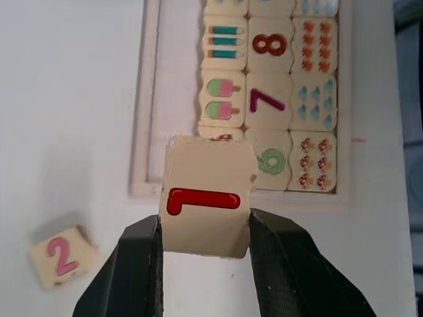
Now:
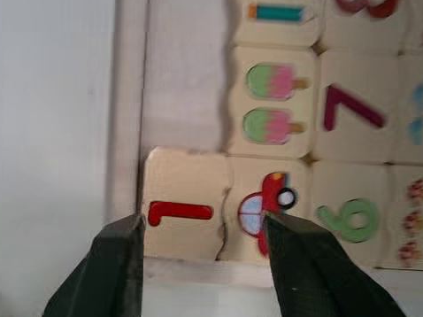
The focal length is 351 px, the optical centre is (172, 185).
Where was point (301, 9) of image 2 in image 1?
[235, 52]
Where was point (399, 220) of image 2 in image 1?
[297, 161]
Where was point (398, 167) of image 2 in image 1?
[294, 132]
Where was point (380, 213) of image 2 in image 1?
[285, 157]
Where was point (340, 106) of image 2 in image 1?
[258, 100]
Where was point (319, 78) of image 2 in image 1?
[246, 85]
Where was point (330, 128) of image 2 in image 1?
[254, 111]
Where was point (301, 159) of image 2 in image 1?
[238, 128]
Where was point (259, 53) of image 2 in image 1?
[214, 74]
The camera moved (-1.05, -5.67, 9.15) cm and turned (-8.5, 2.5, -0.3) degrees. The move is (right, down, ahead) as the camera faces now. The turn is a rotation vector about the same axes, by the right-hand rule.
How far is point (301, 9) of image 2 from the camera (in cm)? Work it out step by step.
Same point in image 1: (235, 52)
Lens distortion: small
Corrected for the turn = (235, 52) rotated by (8.5, -2.5, 0.3) degrees = (224, -10)
Disparity in x = 224 − 301 = -77 px
Pixels from centre = 224 − 172 = 52 px
Depth = (focal length × move right − pixels from centre × move ahead) / disparity = (351 × (-1.05) − 52 × 9.15) / (-77) = (-368.55 − 475.8) / (-77) = -844.35 / (-77) = 11.0 cm
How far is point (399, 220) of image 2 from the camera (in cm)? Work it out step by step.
Same point in image 1: (297, 161)
Lens distortion: small
Corrected for the turn = (297, 161) rotated by (8.5, -2.5, 0.3) degrees = (283, 109)
Disparity in x = 283 − 399 = -116 px
Pixels from centre = 283 − 172 = 111 px
Depth = (focal length × move right − pixels from centre × move ahead) / disparity = (351 × (-1.05) − 111 × 9.15) / (-116) = (-368.55 − 1015.65) / (-116) = -1384.2 / (-116) = 11.9 cm
